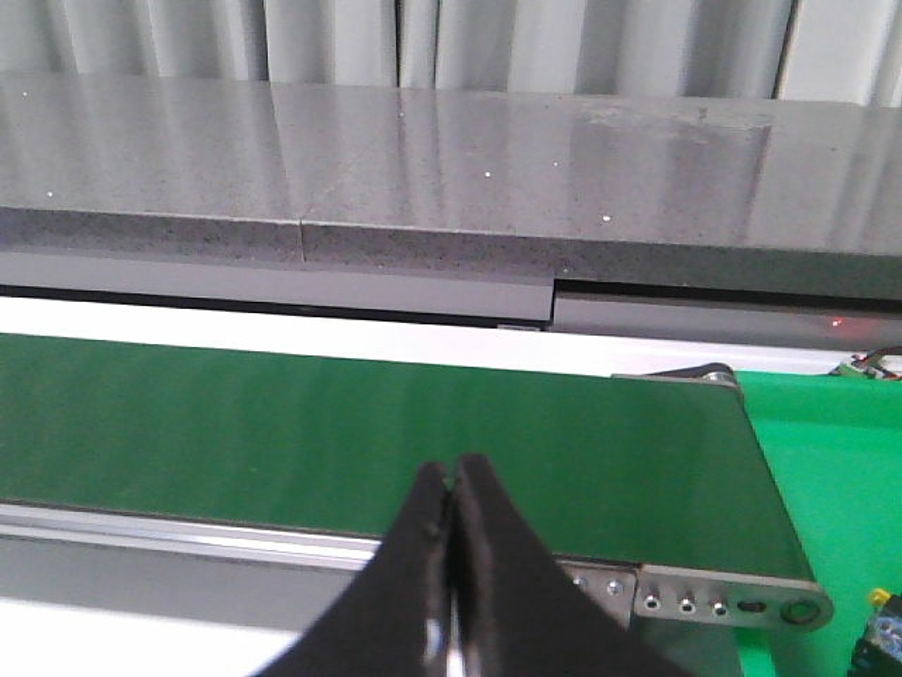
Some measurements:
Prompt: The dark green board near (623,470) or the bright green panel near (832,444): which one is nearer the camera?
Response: the dark green board

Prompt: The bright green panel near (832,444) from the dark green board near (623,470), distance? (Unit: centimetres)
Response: 20.5 cm

